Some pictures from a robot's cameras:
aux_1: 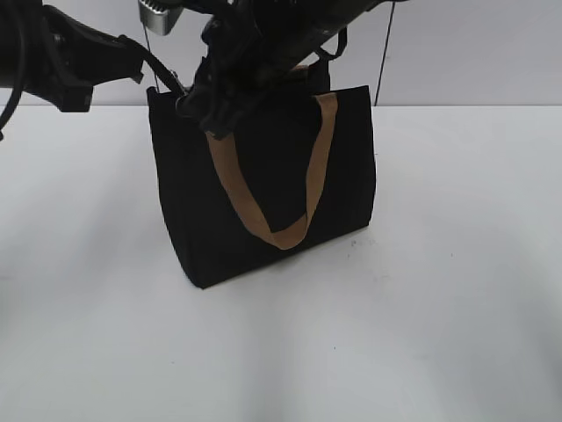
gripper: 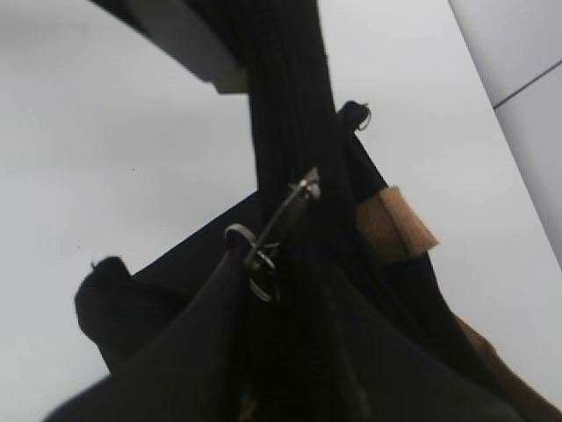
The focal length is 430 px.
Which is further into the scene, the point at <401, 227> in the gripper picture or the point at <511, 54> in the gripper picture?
The point at <511, 54> in the gripper picture.

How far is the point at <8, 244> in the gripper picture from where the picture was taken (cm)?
About 28 centimetres.

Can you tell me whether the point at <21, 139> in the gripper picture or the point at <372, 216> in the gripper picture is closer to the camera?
The point at <372, 216> in the gripper picture.

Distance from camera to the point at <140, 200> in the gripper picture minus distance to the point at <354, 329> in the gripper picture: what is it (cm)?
About 22 centimetres.

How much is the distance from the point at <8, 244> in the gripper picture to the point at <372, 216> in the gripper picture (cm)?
About 24 centimetres.

